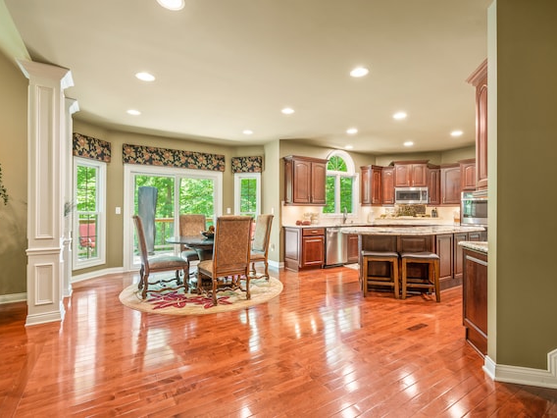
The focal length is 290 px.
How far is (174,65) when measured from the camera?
9.45 ft

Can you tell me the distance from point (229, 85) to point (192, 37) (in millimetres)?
964

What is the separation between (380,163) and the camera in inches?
295

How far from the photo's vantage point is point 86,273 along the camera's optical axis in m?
4.79

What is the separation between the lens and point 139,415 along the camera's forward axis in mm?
1605

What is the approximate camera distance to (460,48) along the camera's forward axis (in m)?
2.54

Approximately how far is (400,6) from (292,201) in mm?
4066

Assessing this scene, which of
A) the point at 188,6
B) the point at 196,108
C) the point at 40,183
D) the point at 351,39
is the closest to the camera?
the point at 188,6

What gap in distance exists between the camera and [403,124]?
4851 millimetres

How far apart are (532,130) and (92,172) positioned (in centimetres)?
582

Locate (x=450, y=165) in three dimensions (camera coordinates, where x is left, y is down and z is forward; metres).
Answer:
(-3.92, -0.99, 6.61)

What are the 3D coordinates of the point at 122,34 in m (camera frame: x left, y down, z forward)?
(1.28, -1.42, 2.38)

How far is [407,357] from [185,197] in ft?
16.0

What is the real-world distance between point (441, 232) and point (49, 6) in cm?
459

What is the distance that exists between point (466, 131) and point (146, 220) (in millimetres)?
6200

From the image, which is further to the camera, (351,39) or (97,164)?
(97,164)

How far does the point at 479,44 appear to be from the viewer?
2.47 metres

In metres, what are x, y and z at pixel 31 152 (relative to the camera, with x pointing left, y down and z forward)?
(2.44, -0.56, 2.88)

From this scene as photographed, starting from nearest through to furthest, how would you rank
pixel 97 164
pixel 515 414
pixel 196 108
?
1. pixel 515 414
2. pixel 196 108
3. pixel 97 164

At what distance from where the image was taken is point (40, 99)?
290 centimetres

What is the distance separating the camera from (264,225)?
488cm

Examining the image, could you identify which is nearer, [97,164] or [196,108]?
[196,108]

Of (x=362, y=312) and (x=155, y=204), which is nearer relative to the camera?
(x=362, y=312)
